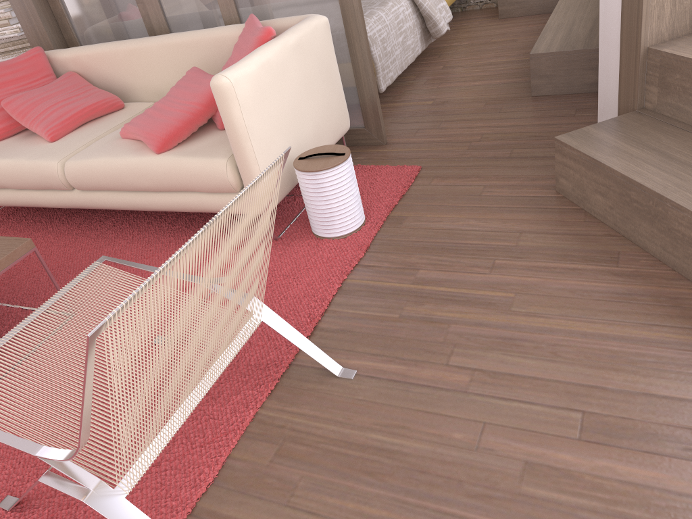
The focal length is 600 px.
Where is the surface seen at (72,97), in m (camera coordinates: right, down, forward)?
(-1.50, -0.89, 3.28)

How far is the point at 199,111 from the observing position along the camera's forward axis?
2590 mm

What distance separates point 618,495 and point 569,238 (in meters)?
1.05

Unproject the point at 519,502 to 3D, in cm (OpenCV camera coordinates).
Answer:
(40, 56, 137)

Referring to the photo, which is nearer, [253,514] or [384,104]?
[253,514]

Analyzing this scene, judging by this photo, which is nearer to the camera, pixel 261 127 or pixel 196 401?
pixel 196 401

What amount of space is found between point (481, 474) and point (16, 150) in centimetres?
282

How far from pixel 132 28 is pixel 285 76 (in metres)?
1.66

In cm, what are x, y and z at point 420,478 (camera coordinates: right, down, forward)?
(18, 54, 148)

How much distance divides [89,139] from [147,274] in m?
0.90

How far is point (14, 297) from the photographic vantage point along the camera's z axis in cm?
268

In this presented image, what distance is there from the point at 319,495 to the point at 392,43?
3062mm

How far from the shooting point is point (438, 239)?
236cm

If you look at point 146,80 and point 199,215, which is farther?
point 146,80

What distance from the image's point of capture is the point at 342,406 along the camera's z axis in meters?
1.73

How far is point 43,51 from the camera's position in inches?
138

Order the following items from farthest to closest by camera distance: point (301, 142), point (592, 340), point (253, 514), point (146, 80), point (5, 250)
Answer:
point (146, 80) > point (301, 142) > point (5, 250) > point (592, 340) > point (253, 514)

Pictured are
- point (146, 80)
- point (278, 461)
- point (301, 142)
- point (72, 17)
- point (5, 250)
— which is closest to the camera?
point (278, 461)

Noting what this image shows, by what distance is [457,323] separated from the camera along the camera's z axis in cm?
192

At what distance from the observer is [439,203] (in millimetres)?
2600

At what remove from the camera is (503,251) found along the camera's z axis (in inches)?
86.7

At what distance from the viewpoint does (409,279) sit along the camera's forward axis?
7.15 feet

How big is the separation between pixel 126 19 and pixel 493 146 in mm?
2319
